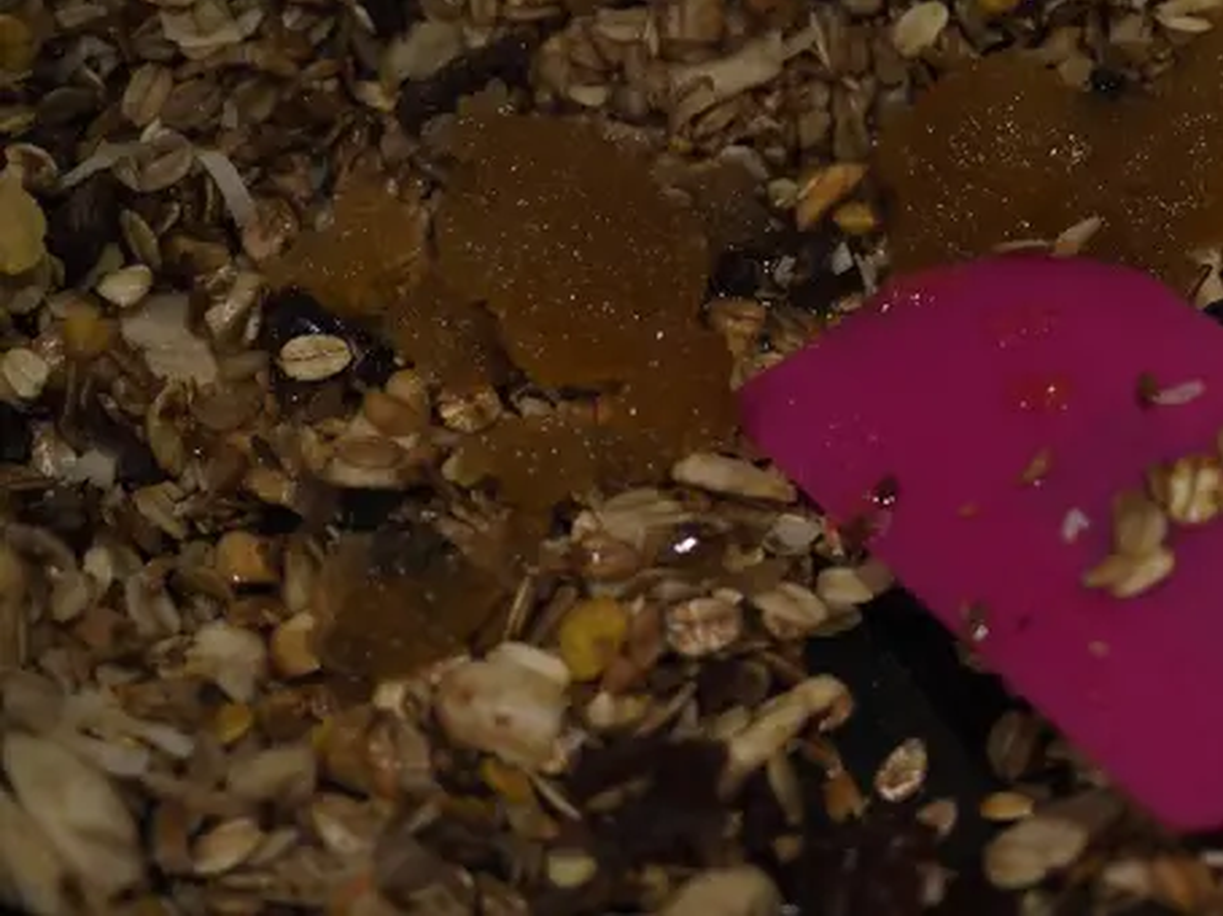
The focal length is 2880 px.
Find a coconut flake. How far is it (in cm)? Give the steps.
Location: (171, 340)
Edges: (141, 303), (208, 383)
Size in the image = √((208 - 141)² + (383 - 303)²) = 104 px
Real size ≈ 1.5 cm
Distance from the camera = focal length × real size / size in the image = 2880 × 1.5 / 104 = 41.5 cm
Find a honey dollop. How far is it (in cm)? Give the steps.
Location: (537, 316)
Edges: (402, 672), (596, 127)
Size in the image = √((596 - 402)² + (672 - 127)²) = 578 px
Real size ≈ 7.8 cm
Distance from the camera = focal length × real size / size in the image = 2880 × 7.8 / 578 = 38.9 cm
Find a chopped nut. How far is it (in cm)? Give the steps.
Location: (505, 704)
Edges: (437, 696), (564, 712)
Size in the image = √((564 - 437)² + (712 - 696)²) = 128 px
Real size ≈ 1.6 cm
Distance from the camera = focal length × real size / size in the image = 2880 × 1.6 / 128 = 36.0 cm
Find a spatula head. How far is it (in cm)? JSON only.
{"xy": [1054, 456], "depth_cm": 37.7}
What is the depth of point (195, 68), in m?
0.42
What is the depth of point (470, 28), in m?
0.43
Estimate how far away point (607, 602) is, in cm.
37.9
